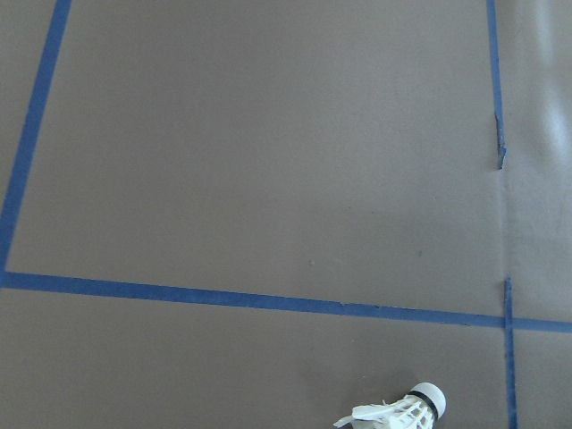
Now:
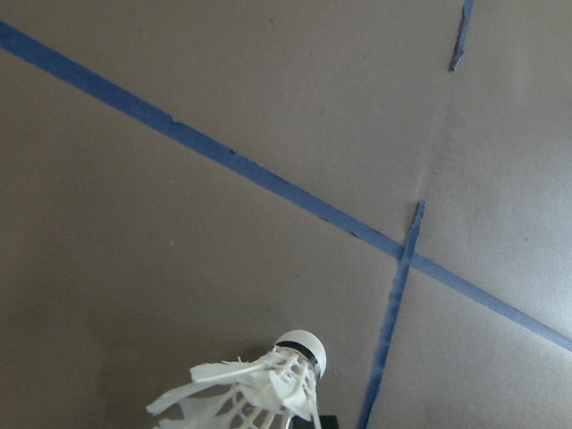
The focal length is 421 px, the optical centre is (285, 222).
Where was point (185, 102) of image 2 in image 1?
[343, 290]
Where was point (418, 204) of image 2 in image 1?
[505, 282]
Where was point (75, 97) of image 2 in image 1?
[293, 316]
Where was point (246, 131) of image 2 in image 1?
[380, 290]
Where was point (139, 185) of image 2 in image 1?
[337, 350]
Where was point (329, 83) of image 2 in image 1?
[418, 230]
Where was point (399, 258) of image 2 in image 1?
[504, 326]
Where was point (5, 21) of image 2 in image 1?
[252, 293]
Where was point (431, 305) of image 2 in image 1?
[537, 350]
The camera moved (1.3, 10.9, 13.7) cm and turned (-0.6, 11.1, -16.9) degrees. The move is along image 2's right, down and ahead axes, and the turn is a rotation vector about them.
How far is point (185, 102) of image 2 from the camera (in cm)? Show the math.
Match in image 1: (343, 290)
Lens distortion: small
Corrected for the turn = (343, 290) rotated by (0.6, -11.1, 16.9) degrees = (241, 287)
Shift in y = 287 − 102 = 185 px
Pixels from centre = 287 − 222 = 65 px
Depth = (focal length × move down − pixels from centre × move ahead) ÷ shift = (421 × 10.9 − 65 × 13.7) ÷ 185 = (4588.9 − 890.5) ÷ 185 = 3698.4 ÷ 185 = 20.0 cm
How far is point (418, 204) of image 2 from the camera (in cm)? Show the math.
Match in image 1: (505, 282)
Lens distortion: small
Corrected for the turn = (505, 282) rotated by (0.6, -11.1, 16.9) degrees = (387, 319)
Shift in y = 319 − 204 = 115 px
Pixels from centre = 319 − 222 = 97 px
Depth = (focal length × move down − pixels from centre × move ahead) ÷ shift = (421 × 10.9 − 97 × 13.7) ÷ 115 = (4588.9 − 1328.9) ÷ 115 = 3260 ÷ 115 = 28.3 cm
